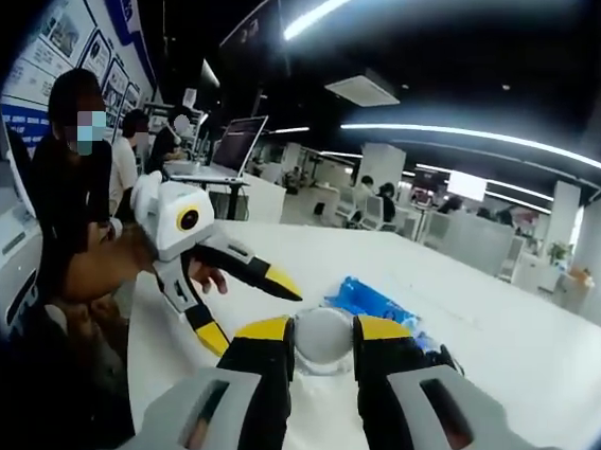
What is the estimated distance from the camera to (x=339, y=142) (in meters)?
5.140

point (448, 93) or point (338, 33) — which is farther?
point (448, 93)

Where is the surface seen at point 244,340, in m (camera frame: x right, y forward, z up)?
(-0.024, 0.083, -0.048)

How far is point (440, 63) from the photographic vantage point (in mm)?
1851

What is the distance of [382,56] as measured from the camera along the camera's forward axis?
224.0 cm

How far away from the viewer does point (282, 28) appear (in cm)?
50.5

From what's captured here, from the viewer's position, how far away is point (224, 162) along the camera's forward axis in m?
0.863

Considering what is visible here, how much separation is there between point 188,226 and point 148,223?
0.044 metres

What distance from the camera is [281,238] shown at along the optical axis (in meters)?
0.711

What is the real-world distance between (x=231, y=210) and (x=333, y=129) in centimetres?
475.4

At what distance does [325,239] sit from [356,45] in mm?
2832

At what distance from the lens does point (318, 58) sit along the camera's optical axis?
2.751 m

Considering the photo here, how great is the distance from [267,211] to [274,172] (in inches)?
38.33

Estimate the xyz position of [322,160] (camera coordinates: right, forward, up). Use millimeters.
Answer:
(534, 5318, 1581)

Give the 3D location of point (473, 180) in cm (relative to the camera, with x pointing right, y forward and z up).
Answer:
(270.1, 271.8, 68.7)

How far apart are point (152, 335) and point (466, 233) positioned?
1545mm

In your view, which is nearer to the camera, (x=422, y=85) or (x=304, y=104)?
(x=422, y=85)

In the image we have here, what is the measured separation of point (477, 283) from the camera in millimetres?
619

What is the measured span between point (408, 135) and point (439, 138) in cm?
75.5

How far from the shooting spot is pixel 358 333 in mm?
96

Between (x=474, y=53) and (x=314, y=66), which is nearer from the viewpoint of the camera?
(x=474, y=53)

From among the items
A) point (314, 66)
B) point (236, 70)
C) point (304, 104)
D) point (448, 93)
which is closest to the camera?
point (236, 70)

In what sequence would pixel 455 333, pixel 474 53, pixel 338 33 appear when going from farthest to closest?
1. pixel 338 33
2. pixel 474 53
3. pixel 455 333
